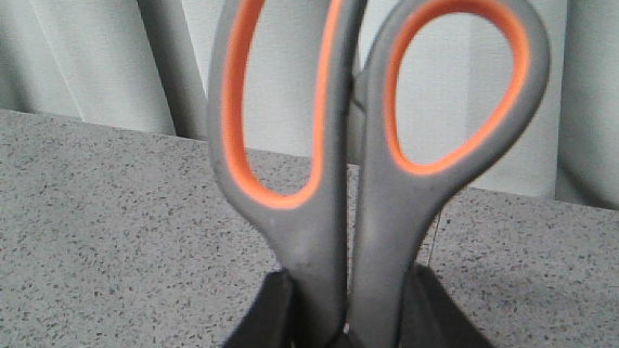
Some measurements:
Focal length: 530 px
gripper axis vs the scissors at column 348, row 338: inside 2 centimeters? Answer yes or no.
yes

